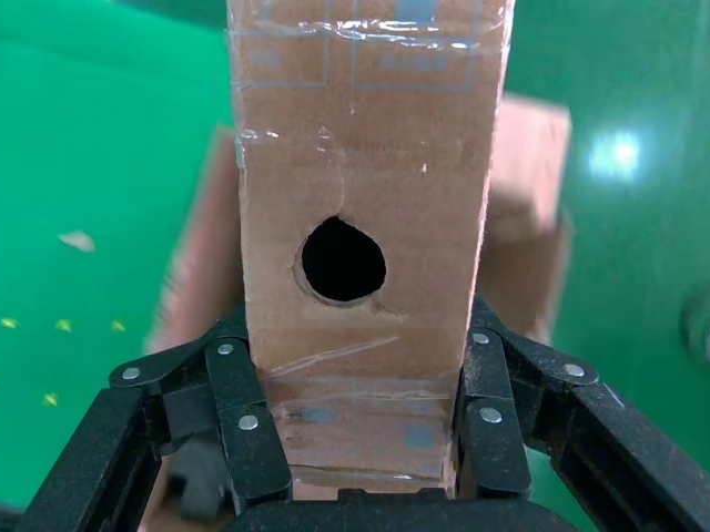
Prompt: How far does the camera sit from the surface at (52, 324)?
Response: approximately 52.0cm

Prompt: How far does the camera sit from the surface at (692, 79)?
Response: approximately 57.8cm

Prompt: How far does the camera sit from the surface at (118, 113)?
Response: approximately 51.4cm

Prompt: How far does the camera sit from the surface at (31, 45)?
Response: approximately 50.1cm

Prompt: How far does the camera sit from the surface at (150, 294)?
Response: approximately 52.7cm

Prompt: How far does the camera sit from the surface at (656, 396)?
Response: approximately 58.8cm

